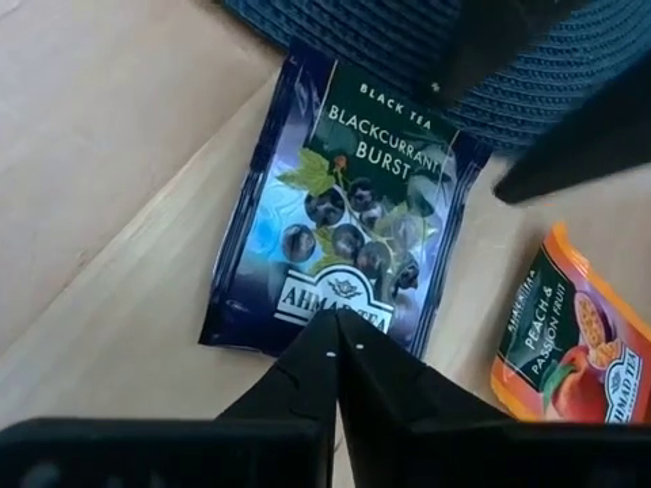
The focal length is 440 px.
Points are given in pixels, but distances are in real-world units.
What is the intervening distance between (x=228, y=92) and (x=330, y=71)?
0.024m

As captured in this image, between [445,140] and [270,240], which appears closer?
[270,240]

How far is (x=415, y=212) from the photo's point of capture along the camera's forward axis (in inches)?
4.08

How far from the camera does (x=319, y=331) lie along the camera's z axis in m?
0.087

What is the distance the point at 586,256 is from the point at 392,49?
0.087 metres

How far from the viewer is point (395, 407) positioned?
2.44 inches

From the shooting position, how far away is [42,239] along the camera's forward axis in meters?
0.070

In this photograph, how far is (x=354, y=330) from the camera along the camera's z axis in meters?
0.089

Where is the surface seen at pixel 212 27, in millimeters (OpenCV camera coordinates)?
(-23, -44, 89)

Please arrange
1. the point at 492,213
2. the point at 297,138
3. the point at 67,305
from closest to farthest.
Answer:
the point at 67,305 < the point at 297,138 < the point at 492,213

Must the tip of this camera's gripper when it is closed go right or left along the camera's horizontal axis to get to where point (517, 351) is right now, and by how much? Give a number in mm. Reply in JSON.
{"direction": "right", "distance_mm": 48}

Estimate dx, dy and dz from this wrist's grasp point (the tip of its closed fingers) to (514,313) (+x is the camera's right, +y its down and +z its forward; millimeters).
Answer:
(48, -2, 10)

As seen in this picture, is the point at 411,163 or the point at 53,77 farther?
the point at 411,163

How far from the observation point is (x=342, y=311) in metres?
0.099

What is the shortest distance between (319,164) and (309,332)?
35 millimetres

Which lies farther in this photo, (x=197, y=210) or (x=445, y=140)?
(x=445, y=140)

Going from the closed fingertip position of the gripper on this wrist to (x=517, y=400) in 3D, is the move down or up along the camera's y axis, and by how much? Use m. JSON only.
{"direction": "down", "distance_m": 0.021}

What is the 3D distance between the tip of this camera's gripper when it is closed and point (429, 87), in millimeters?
65

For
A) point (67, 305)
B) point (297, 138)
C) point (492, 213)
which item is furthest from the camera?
point (492, 213)

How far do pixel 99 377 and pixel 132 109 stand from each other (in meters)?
0.049

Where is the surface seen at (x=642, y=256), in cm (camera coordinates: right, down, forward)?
(10.6, 0.4, 15.5)

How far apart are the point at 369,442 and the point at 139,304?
0.157 feet

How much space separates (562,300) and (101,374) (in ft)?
0.395

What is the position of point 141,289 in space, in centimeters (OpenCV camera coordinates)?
(-3.3, 0.8, 7.7)

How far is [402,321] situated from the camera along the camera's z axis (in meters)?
0.101

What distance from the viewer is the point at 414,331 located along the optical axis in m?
0.102

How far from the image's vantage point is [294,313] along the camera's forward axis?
8.9 centimetres
